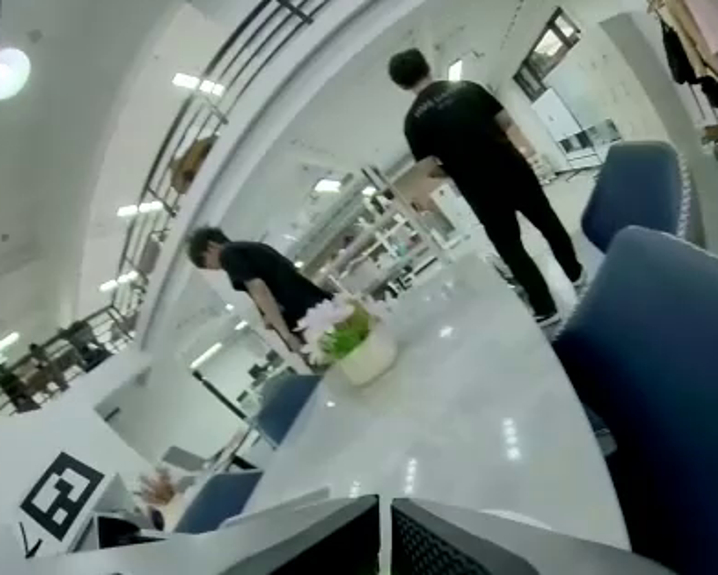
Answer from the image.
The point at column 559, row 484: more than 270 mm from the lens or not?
No
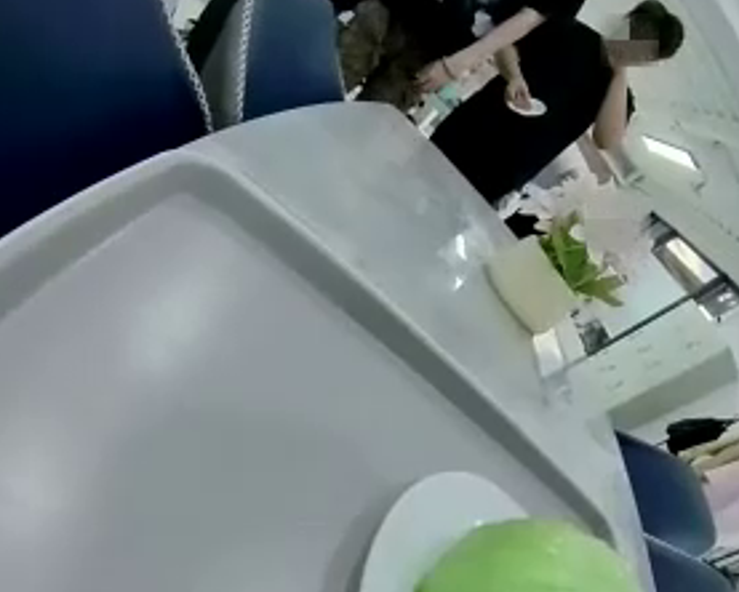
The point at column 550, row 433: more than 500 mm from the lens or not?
No
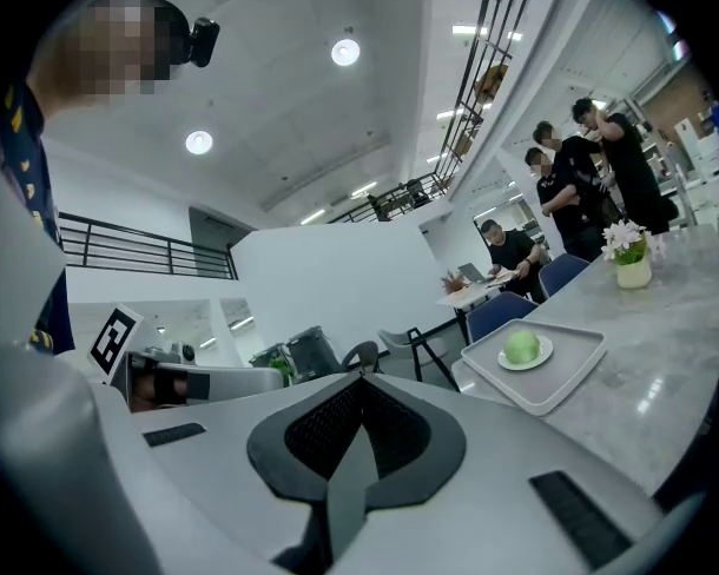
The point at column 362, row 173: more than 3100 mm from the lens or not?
Yes
